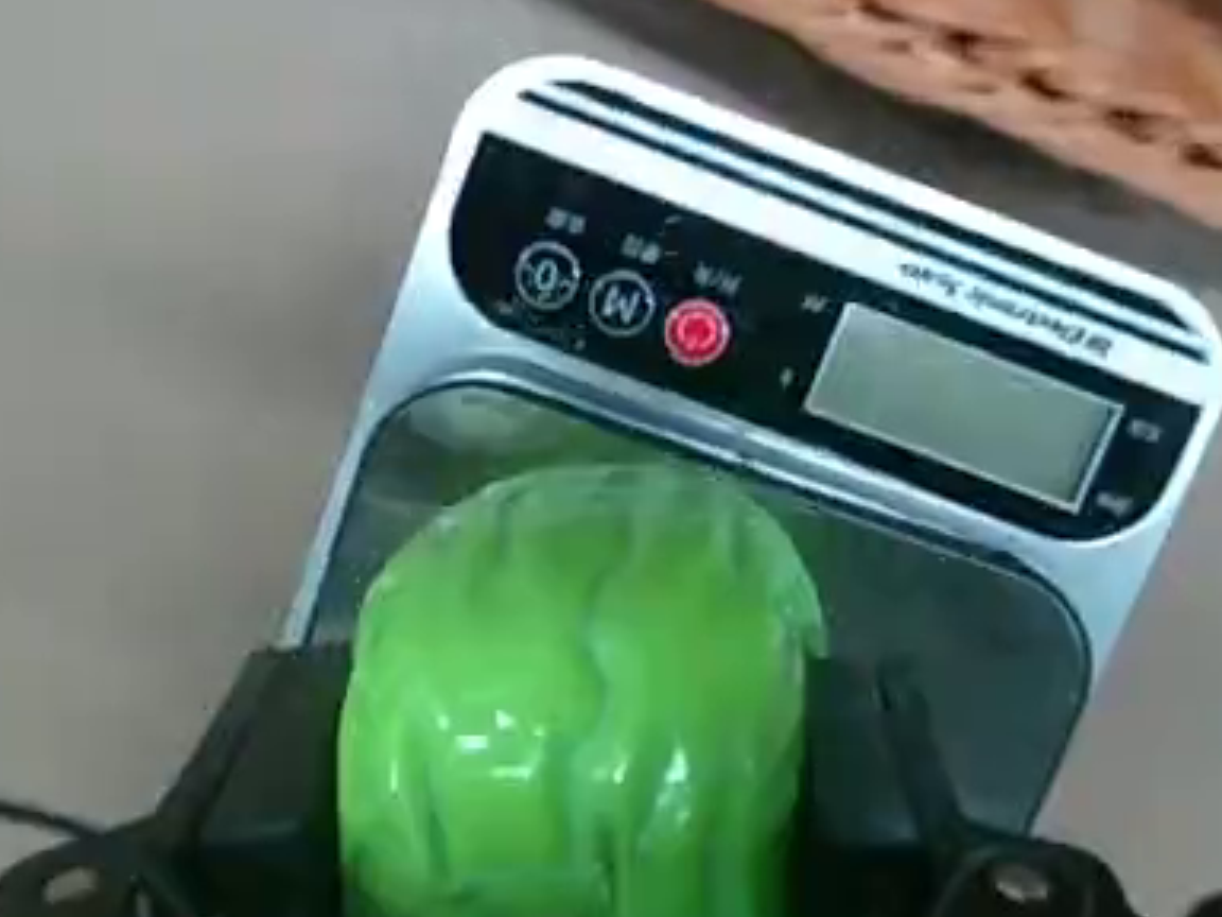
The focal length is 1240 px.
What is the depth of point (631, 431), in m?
0.223
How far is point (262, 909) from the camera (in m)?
0.106
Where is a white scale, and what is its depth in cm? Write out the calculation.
Position in the image: (972, 405)
Edges: (385, 332), (1141, 588)
Size in the image = √((1141 - 385)² + (588 - 332)²) = 798 px
True size ≈ 14.7 cm
Depth = focal length × true size / size in the image = 1240 × 14.7 / 798 = 22.8 cm
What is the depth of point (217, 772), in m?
0.113
